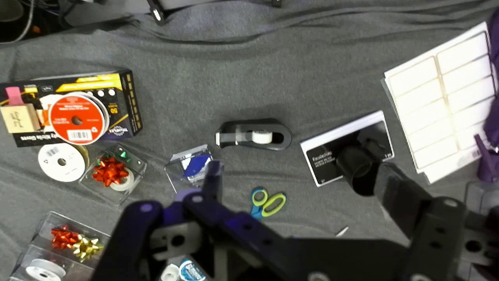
gripper aperture needed for the red spool @ (78, 109)?
Around 9.7 cm across.

Can you tell how far the flat pack @ (322, 167) is from the camera?
68.7 cm.

Distance of the box @ (118, 93) from the lens?
I'd say 55.7 cm.

